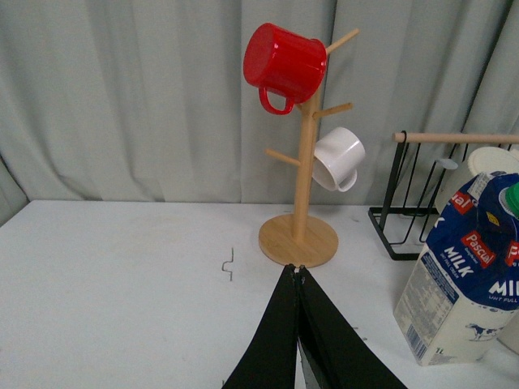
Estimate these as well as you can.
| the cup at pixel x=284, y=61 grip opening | 0.089 m |
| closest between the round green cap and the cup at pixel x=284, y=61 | the round green cap |
